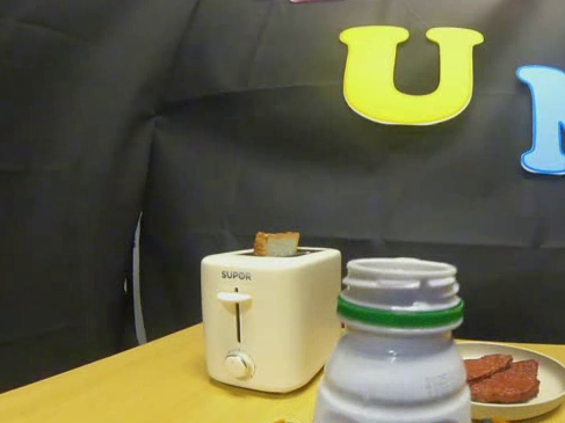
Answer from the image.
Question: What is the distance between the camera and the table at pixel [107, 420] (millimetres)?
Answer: 293 mm

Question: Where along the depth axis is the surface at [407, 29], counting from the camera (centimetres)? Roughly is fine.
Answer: 76 cm

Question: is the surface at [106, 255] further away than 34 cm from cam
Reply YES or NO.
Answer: YES

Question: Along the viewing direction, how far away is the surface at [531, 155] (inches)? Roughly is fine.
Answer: 24 in

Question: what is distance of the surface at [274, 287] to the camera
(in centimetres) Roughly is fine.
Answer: 38 cm

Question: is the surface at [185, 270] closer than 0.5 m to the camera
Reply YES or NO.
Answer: NO

